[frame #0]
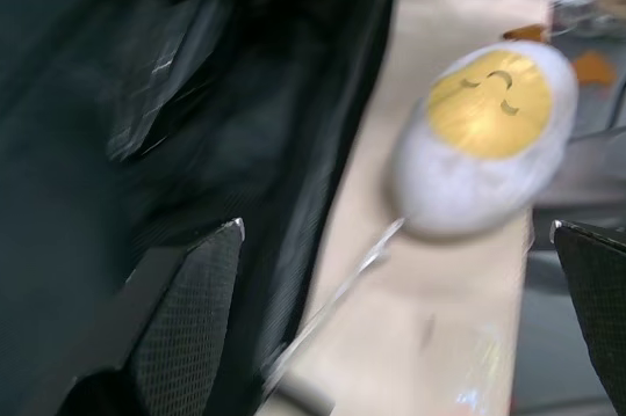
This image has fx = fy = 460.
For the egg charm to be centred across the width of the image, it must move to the left.
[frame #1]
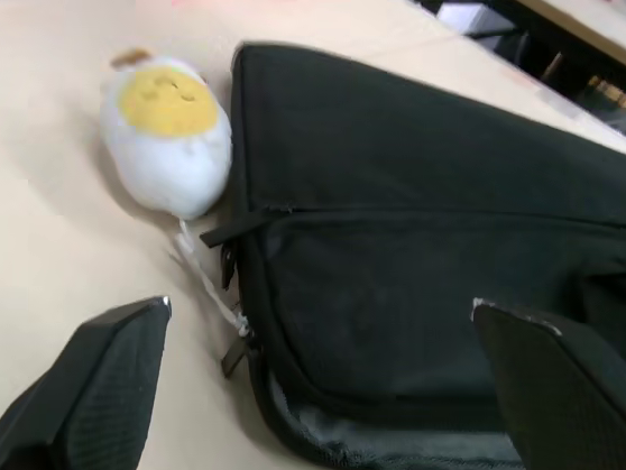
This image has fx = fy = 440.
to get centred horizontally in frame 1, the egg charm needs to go right.
